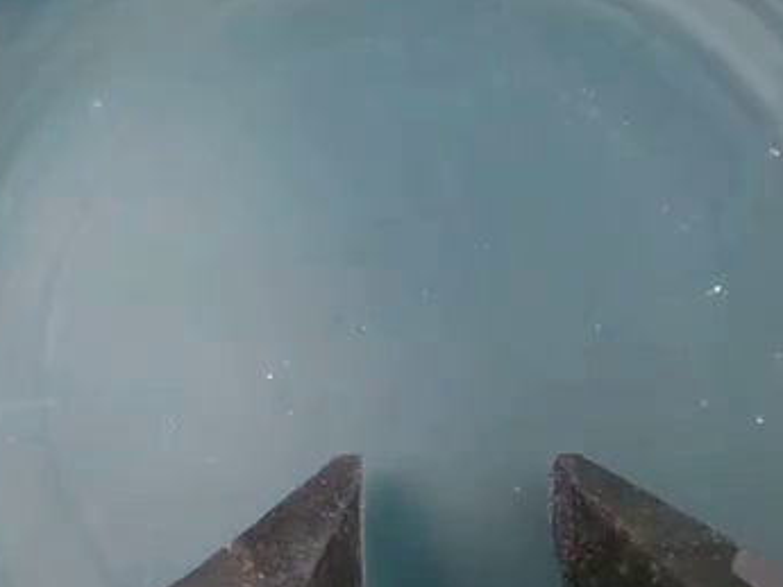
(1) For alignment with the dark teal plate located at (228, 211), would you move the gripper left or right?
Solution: Left.
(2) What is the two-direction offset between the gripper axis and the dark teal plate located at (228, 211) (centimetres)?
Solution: Left: 4.6 centimetres and up: 3.0 centimetres.
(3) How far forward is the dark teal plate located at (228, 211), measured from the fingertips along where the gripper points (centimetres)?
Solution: 5.6 centimetres.
